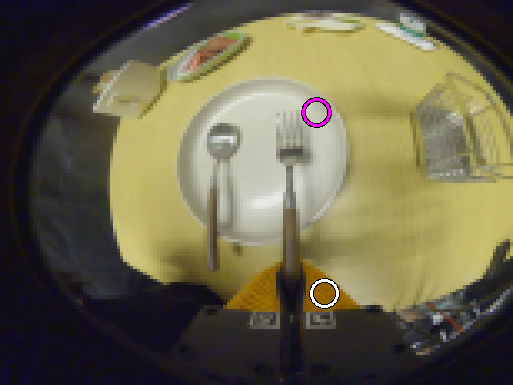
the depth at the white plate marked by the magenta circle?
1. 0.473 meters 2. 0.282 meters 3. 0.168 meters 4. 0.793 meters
3
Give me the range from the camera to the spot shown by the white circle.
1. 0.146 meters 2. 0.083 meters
2
